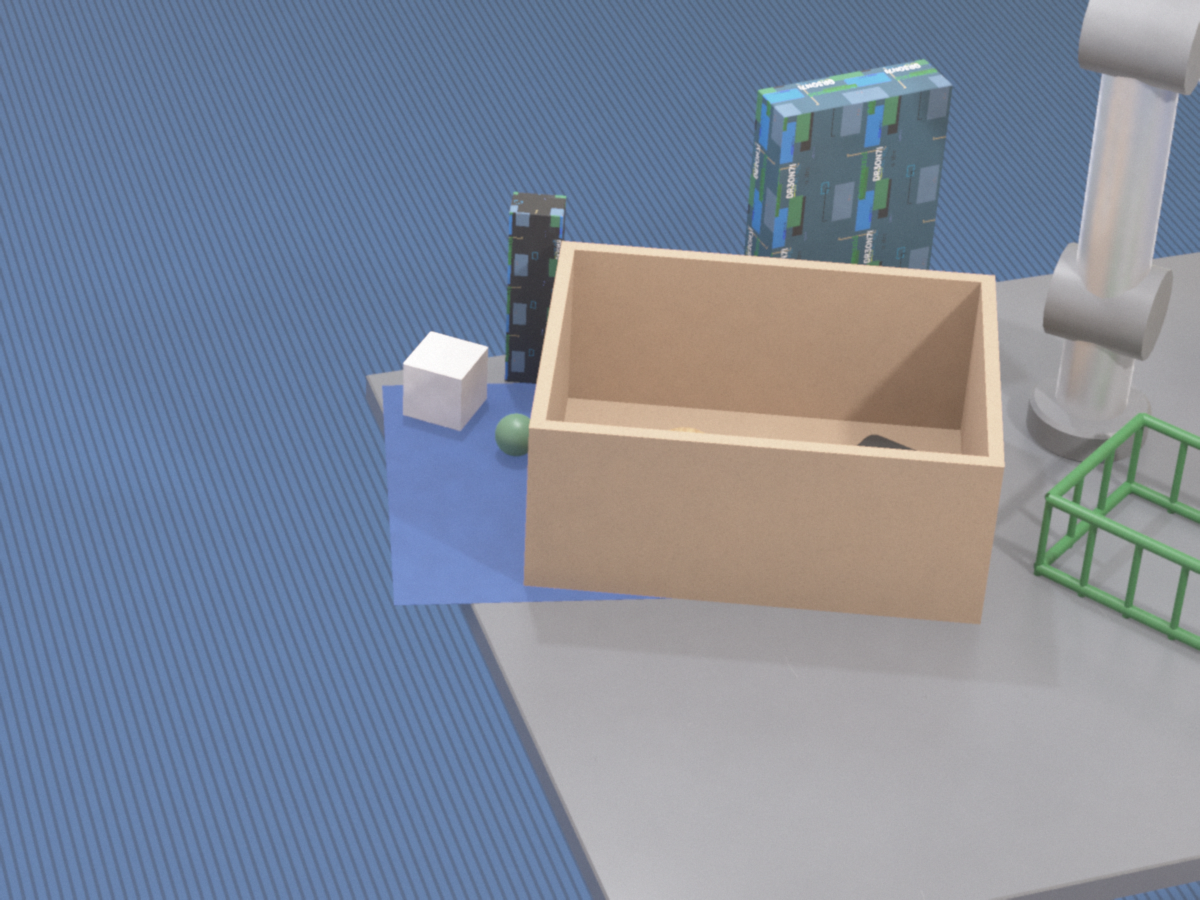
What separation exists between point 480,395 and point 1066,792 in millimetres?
713

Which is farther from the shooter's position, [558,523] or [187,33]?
[187,33]

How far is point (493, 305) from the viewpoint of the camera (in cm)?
438.1

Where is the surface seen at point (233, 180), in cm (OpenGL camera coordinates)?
(-57.8, 42.5, -464.0)

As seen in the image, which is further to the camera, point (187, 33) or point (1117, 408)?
point (187, 33)

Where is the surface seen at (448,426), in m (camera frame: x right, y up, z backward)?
(-0.142, 0.022, -2.764)

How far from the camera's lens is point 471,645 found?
147.25 inches

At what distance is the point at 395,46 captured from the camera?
5.021 meters

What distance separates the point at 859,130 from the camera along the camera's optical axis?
2736 mm

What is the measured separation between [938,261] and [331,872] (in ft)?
5.278

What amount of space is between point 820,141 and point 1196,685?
61.3 centimetres

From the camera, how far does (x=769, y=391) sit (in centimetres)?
278.5

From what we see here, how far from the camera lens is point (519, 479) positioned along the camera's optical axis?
270.5 cm

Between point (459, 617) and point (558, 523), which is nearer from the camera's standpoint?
point (558, 523)

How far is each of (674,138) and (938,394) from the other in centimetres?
209.6

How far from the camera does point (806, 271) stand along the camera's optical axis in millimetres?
2704

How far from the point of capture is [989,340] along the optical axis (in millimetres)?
2617
